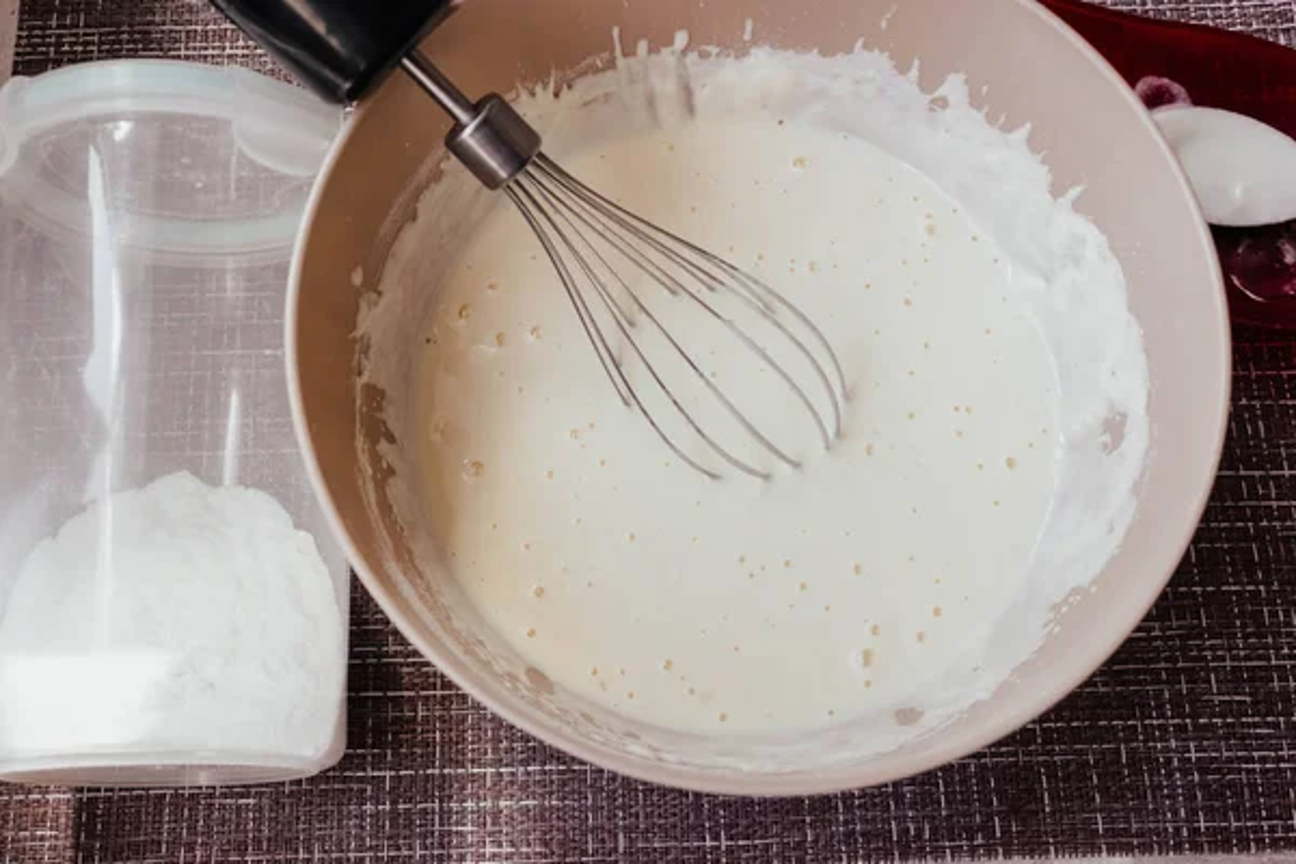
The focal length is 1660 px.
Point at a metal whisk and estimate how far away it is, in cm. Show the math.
Location: (623, 303)
Edges: (402, 61), (830, 446)
Span in pixels = √((830 - 402)² + (446 - 61)²) = 576 px
Physical span ≈ 14.5 cm
Depth = focal length × physical span / span in pixels = 1660 × 14.5 / 576 = 41.8 cm
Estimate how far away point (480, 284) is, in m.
0.424
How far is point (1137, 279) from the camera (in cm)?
39.4
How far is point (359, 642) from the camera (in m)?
0.404
